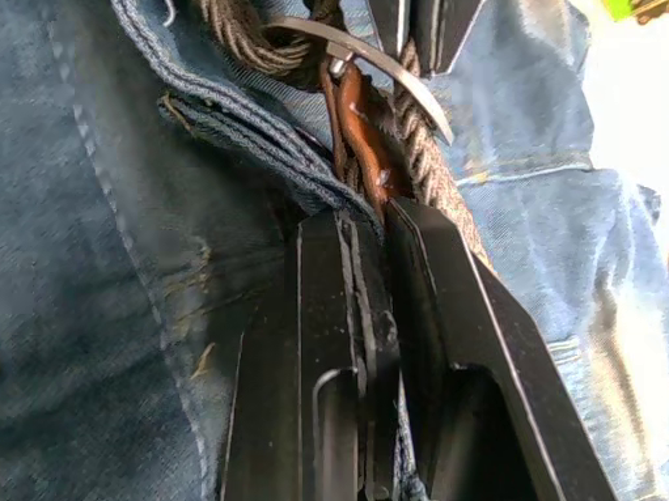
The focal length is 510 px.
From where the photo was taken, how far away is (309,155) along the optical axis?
112 millimetres

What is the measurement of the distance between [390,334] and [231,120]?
6.5 centimetres

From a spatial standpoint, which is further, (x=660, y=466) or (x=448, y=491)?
(x=660, y=466)

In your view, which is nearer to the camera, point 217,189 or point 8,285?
point 8,285

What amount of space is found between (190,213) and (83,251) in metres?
0.026

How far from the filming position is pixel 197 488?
4.42 inches

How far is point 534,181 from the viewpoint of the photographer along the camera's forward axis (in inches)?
11.26

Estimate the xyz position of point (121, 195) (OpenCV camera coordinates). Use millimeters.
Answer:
(-49, -13, 116)

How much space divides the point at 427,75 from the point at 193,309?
7.4 centimetres

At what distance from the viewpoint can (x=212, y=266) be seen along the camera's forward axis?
4.93 inches

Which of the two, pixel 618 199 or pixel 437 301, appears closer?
pixel 437 301

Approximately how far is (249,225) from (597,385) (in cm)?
24.0

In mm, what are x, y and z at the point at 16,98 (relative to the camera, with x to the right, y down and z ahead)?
(-70, -33, 109)

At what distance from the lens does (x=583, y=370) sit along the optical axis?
276 mm

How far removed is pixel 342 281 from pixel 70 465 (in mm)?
70

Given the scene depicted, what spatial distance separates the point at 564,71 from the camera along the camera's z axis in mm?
304

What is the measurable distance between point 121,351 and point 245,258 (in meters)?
0.036

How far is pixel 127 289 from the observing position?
11.3 centimetres

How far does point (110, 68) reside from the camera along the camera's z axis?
11.9 centimetres

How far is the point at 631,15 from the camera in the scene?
0.429 meters

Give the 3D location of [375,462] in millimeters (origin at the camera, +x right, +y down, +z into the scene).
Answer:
(5, 28, 70)

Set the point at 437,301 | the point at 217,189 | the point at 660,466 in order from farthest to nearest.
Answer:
the point at 660,466, the point at 217,189, the point at 437,301

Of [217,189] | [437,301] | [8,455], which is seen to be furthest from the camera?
[217,189]
